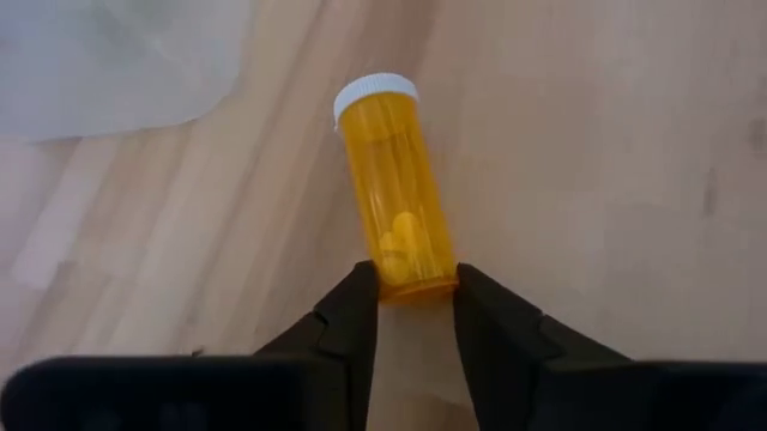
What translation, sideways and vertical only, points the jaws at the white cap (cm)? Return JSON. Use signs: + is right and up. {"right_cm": -1.2, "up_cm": 5.4}
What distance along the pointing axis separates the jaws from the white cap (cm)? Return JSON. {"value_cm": 2.3}
